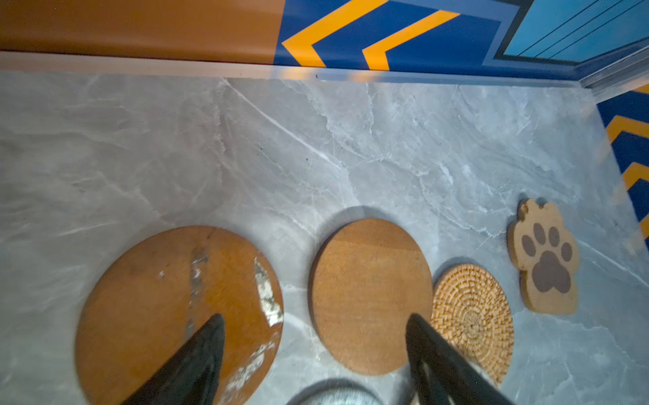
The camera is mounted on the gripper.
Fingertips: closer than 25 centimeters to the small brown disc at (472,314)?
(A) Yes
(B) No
A

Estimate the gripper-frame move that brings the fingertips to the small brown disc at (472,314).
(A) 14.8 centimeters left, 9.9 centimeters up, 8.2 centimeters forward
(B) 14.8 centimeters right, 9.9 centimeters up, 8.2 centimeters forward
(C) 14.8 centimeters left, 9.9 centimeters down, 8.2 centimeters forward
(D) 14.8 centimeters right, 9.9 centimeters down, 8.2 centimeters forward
D

